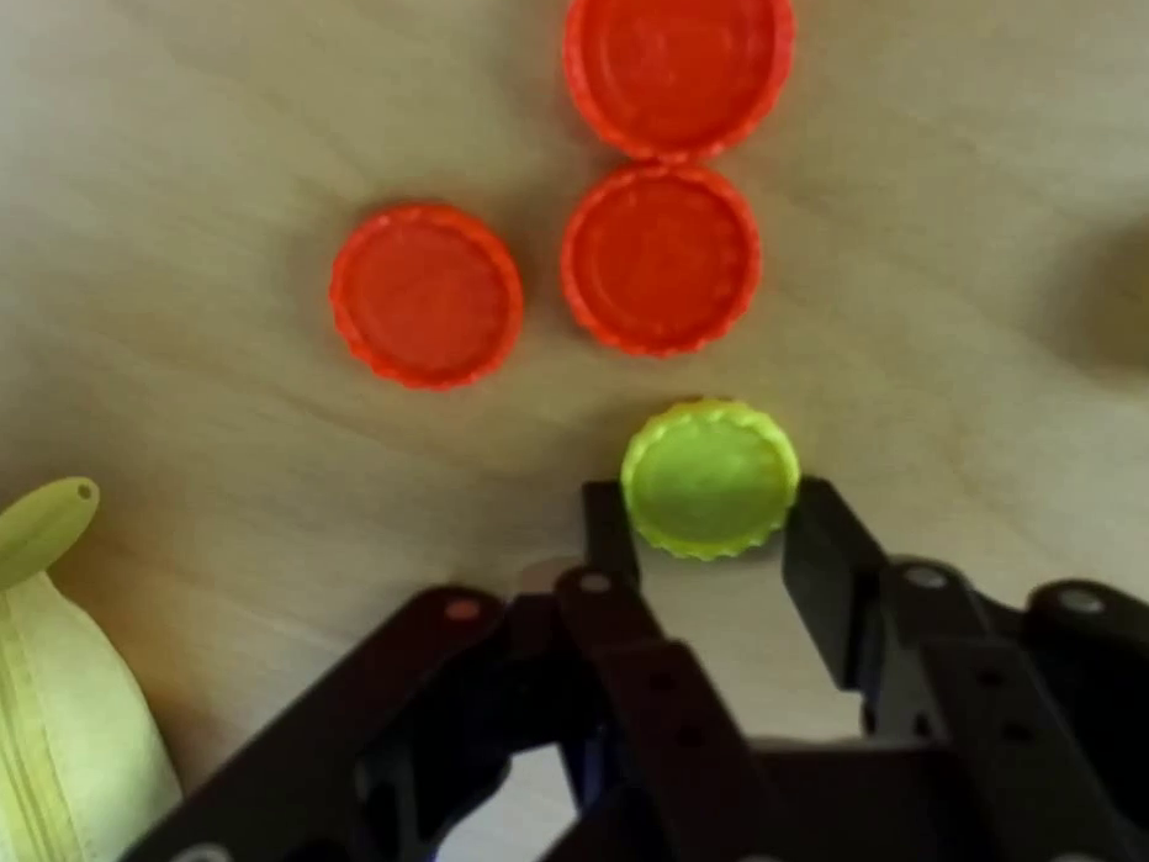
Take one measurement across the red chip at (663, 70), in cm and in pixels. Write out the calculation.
Real size ≈ 3.1 cm
Endpoints: (566, 70), (788, 70)
Size in pixels = 788 − 566 = 222 px
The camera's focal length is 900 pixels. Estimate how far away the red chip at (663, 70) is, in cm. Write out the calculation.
Depth = focal length × real size ÷ size in pixels = 900 × 3.1 ÷ 222 = 12.6 cm
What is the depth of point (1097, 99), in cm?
13.2
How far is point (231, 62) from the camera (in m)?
0.138
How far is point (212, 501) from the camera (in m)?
0.183
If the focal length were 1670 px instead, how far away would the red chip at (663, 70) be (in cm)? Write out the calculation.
Depth = focal length × real size ÷ size in pixels = 1670 × 3.1 ÷ 222 = 23.3 cm
